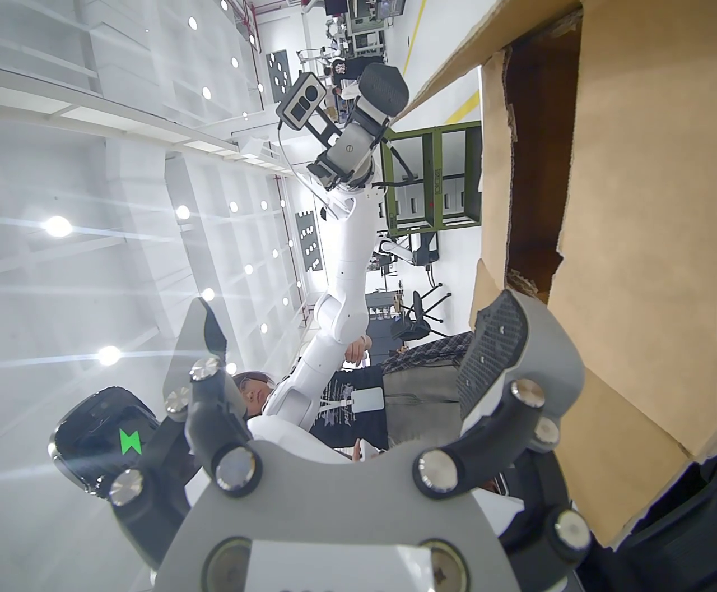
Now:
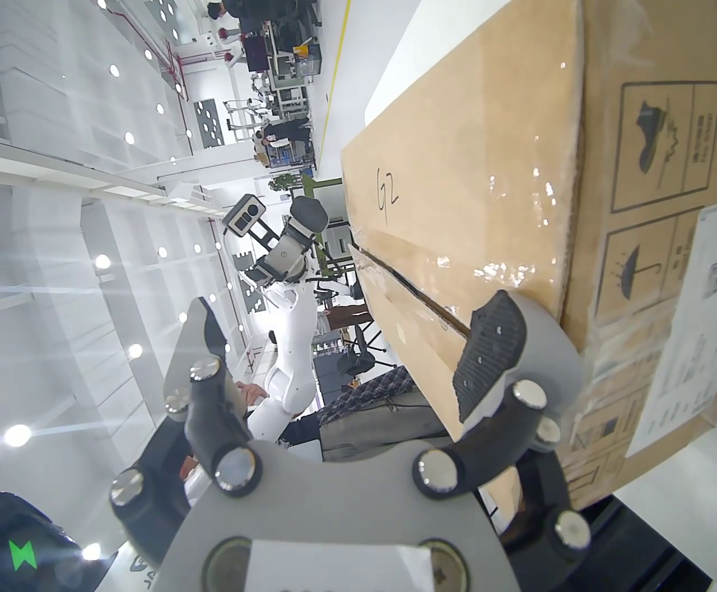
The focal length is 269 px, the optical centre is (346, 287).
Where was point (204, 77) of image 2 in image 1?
[277, 27]
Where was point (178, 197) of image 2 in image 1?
[249, 153]
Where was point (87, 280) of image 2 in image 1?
[170, 228]
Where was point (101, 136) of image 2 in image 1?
[182, 90]
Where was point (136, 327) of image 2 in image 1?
[210, 273]
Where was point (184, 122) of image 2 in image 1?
[256, 76]
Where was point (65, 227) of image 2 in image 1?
[151, 178]
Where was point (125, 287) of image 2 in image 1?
[202, 237]
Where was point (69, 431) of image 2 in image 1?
[152, 356]
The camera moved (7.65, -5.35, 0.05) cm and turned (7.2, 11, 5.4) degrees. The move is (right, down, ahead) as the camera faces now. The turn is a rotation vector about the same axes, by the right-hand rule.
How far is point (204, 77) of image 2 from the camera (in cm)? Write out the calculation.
Match in image 1: (277, 27)
Lens distortion: too large to triangulate
Depth ≈ 543.7 cm
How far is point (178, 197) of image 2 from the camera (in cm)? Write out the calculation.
Match in image 1: (249, 153)
Lens distortion: small
Without the rotation = (249, 153) rotated by (-7.2, -11, -5.4) degrees = (181, 195)
Parallax in x = 181 - 178 = 3 px, too small to triangulate
Depth ≈ 522.9 cm
